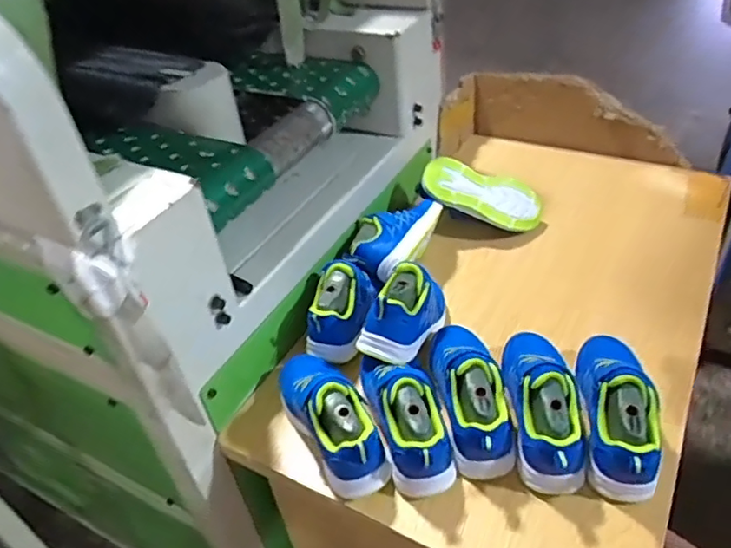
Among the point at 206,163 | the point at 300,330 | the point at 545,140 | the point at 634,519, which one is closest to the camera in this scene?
the point at 634,519

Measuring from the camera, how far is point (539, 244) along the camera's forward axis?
93.2 centimetres

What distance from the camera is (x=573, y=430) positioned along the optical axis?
575 millimetres

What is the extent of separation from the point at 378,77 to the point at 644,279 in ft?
1.665

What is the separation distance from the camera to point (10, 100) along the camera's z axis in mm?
405

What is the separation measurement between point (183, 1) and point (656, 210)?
0.821 m

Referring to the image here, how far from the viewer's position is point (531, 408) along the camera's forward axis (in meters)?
0.602

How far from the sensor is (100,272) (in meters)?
0.485

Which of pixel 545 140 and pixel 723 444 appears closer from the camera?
pixel 545 140

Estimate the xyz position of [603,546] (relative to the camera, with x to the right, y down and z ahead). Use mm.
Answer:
(226, 259, 558)

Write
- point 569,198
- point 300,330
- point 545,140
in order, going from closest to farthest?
point 300,330
point 569,198
point 545,140

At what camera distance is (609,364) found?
62.9 cm

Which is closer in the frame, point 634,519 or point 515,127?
point 634,519

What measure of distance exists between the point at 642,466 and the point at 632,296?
0.385 meters

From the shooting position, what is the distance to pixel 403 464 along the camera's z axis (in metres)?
0.596

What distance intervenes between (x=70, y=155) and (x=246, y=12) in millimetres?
691

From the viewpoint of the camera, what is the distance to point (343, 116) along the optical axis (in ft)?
2.786

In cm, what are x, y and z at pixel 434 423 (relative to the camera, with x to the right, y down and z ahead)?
(7.1, 15.4, 60.4)

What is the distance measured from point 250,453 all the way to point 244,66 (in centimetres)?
59.6

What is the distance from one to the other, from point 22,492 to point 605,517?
1.343 m

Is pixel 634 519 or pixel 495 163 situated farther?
pixel 495 163

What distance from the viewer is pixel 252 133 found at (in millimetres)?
949

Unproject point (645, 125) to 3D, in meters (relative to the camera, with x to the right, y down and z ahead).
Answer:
(0.496, -0.264, 1.043)
